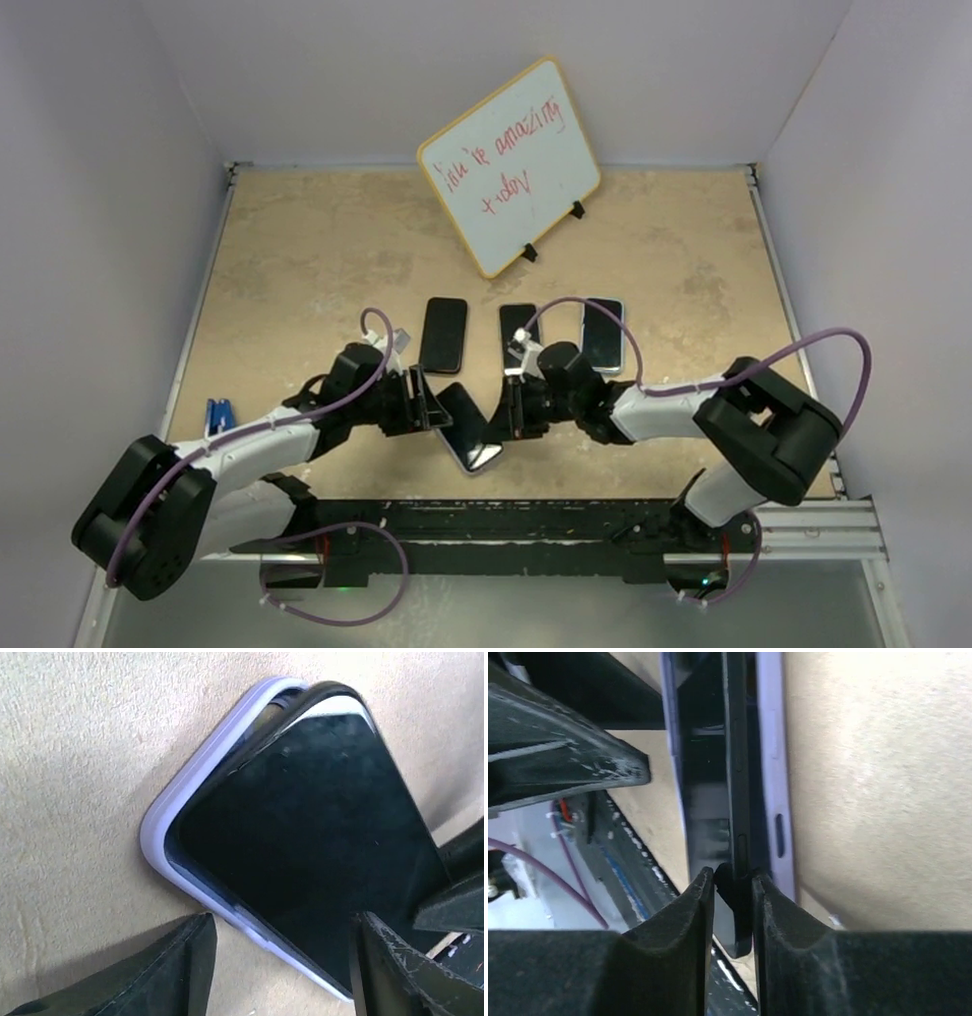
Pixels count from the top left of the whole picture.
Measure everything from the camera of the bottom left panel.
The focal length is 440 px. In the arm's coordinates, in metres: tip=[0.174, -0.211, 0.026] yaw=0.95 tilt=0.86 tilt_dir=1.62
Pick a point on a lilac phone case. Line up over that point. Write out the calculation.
Lilac phone case: pixel (169, 814)
Spot straight below the gripper: (267, 913)
Gap right in the picture ≈ -0.030 m
Gap up in the picture ≈ 0.041 m
Picture right, in the arm's axes = (cos(yaw), sin(yaw)) = (cos(0.95), sin(0.95)) = (0.582, 0.813)
Picture up, in the arm's axes = (-sin(yaw), cos(yaw)) = (-0.813, 0.582)
Move = gap right × picture right + gap up × picture up = -0.030 × (0.582, 0.813) + 0.041 × (-0.813, 0.582) = (-0.051, -0.001) m
Target = tip + move = (0.174, -0.211) + (-0.051, -0.001) = (0.123, -0.212) m
Length of the move = √((-0.051)² + (-0.001)²) = 0.051 m
Already lined up (within 0.02 m)? 0.051 ≥ 0.02, so no
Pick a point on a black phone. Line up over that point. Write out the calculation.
Black phone: pixel (305, 834)
Spot straight below the gripper: (267, 913)
Gap right in the picture ≈ 0.012 m
Gap up in the picture ≈ 0.028 m
Picture right, in the arm's axes = (cos(yaw), sin(yaw)) = (cos(0.95), sin(0.95)) = (0.582, 0.813)
Picture up, in the arm's axes = (-sin(yaw), cos(yaw)) = (-0.813, 0.582)
Move = gap right × picture right + gap up × picture up = 0.012 × (0.582, 0.813) + 0.028 × (-0.813, 0.582) = (-0.016, 0.026) m
Target = tip + move = (0.174, -0.211) + (-0.016, 0.026) = (0.158, -0.185) m
Length of the move = √((-0.016)² + 0.026²) = 0.031 m
Already lined up (within 0.02 m)? 0.031 ≥ 0.02, so no
